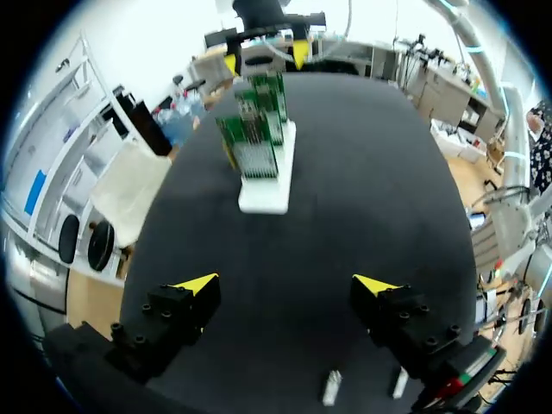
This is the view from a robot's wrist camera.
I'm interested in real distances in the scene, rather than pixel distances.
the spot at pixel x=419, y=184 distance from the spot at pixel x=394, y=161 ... 6.9 cm
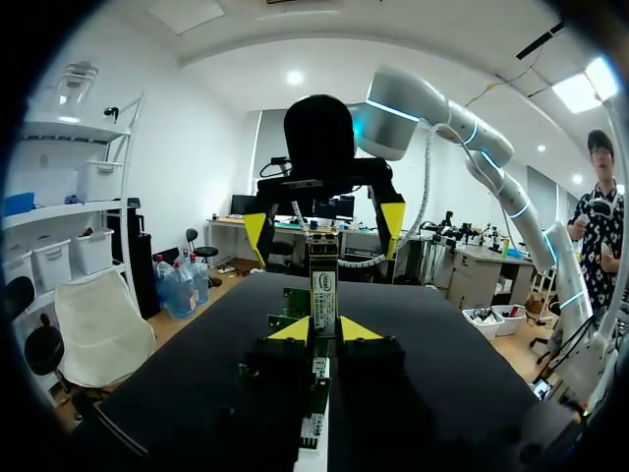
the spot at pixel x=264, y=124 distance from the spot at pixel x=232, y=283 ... 258.9 cm
